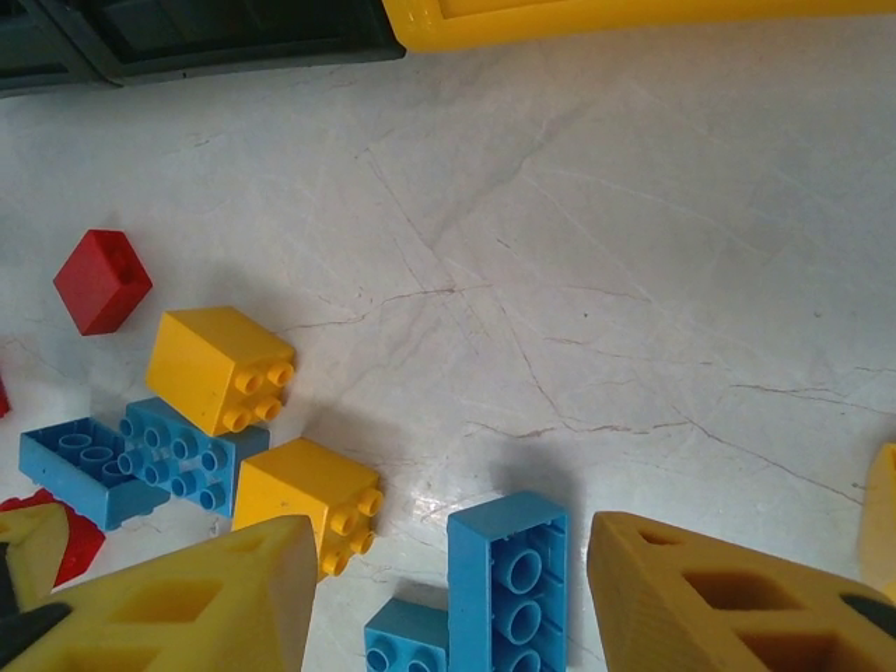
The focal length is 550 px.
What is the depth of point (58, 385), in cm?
28.5
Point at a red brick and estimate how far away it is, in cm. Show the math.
Location: (102, 280)
Opposite edges: (80, 241), (124, 322)
Apparent size = √((124 − 80)² + (322 − 241)²) = 92 px
Real size ≈ 4.0 cm
Distance = focal length × real size ÷ apparent size = 550 × 4.0 ÷ 92 = 23.9 cm
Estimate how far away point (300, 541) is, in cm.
8.4
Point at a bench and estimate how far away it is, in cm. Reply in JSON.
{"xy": [672, 252], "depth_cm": 15.3}
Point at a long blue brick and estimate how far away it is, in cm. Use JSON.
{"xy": [507, 574], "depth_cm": 15.4}
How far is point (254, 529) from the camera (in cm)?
8.4
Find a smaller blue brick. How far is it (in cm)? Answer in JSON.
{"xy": [408, 637], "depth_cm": 18.4}
